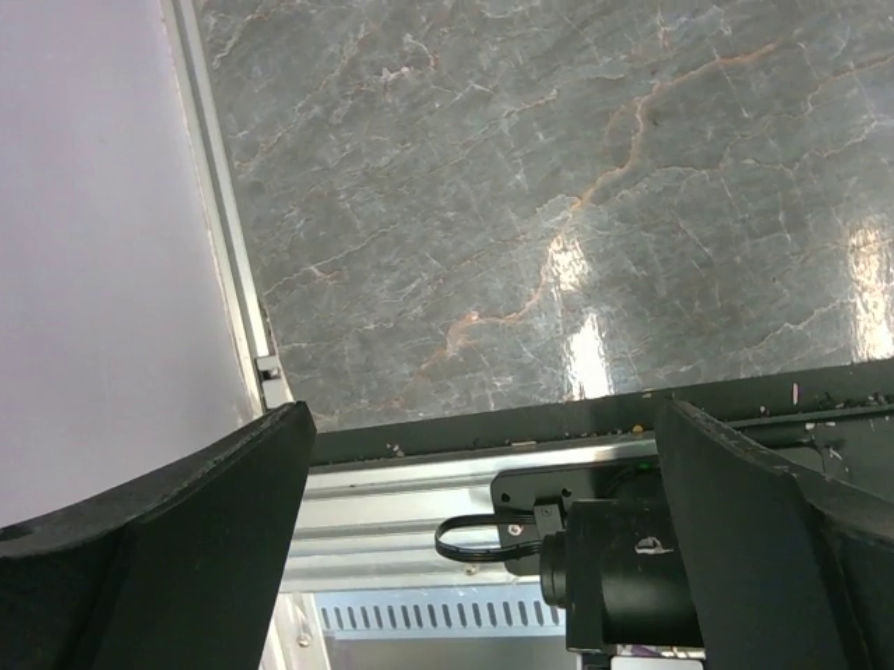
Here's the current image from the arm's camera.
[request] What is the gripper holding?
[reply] Nothing
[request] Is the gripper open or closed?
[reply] The gripper is open, with its two dark fingers spread apart.
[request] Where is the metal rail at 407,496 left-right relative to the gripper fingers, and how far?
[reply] Left: 5.6 centimeters.
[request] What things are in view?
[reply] Grey marbled surface, metal rails, white panel, black cylindrical device, looped black cable, slotted strip, dark gripper fingers
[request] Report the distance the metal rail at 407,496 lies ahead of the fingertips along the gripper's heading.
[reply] 10.2 centimeters.
